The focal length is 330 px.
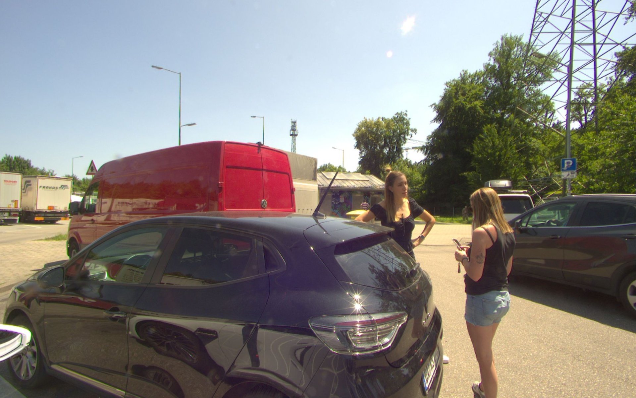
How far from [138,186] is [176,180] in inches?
52.6

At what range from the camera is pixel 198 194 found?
5109 mm

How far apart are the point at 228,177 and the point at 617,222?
656cm

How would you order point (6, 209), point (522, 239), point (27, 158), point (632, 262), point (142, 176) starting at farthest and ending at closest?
1. point (27, 158)
2. point (6, 209)
3. point (142, 176)
4. point (632, 262)
5. point (522, 239)

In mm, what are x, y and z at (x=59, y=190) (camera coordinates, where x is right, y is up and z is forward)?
(-22594, 1236, 28364)

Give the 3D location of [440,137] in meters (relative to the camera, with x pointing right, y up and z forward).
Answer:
(19.05, 10.16, 50.64)

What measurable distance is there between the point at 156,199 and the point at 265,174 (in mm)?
2059

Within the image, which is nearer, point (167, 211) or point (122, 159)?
point (167, 211)

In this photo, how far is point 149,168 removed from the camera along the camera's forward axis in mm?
6104

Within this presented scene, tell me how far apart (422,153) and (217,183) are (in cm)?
5222

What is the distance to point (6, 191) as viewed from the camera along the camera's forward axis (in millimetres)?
24777

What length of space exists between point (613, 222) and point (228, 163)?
6560 mm

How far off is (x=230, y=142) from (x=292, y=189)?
60.8 inches

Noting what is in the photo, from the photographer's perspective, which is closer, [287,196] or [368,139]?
[287,196]

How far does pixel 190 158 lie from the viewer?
5.33m

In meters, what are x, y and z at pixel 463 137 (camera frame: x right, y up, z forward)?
(23.21, 10.32, 51.82)

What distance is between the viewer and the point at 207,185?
5053 mm

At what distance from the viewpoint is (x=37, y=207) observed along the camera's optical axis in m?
27.2

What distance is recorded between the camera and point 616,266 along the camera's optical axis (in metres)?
4.44

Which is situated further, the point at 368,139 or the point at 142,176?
the point at 368,139

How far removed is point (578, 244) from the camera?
16.2 feet

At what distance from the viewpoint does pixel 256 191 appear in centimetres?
541

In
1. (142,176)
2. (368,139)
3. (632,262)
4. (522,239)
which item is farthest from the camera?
(368,139)
